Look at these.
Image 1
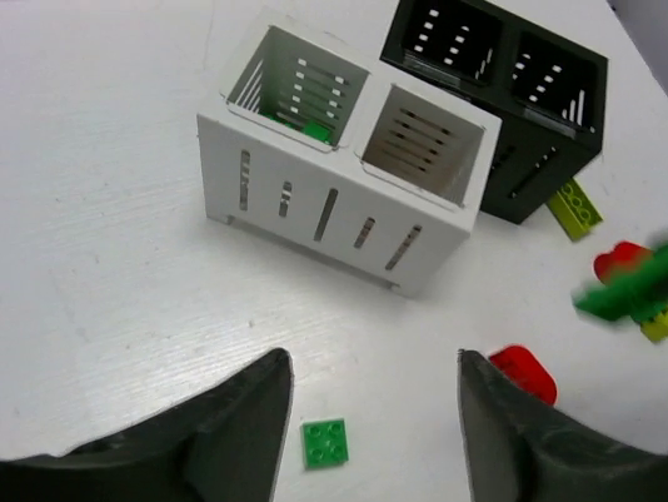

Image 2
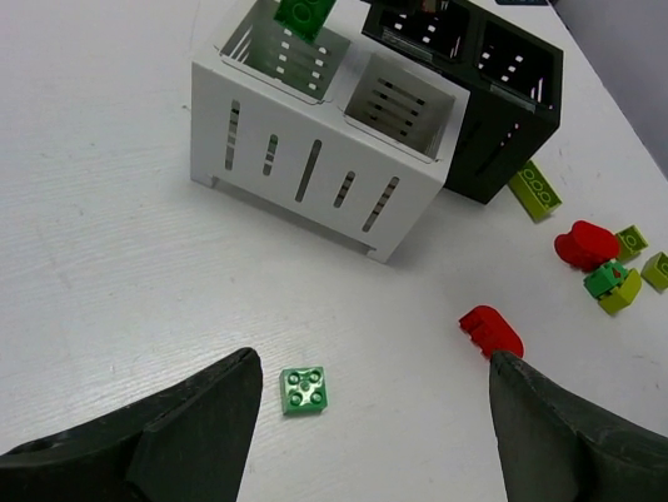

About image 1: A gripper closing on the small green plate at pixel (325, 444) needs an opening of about 3.2 centimeters.
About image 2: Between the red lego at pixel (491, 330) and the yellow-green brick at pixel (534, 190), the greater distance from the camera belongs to the yellow-green brick.
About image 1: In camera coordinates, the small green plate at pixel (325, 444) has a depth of 36.4 centimeters.
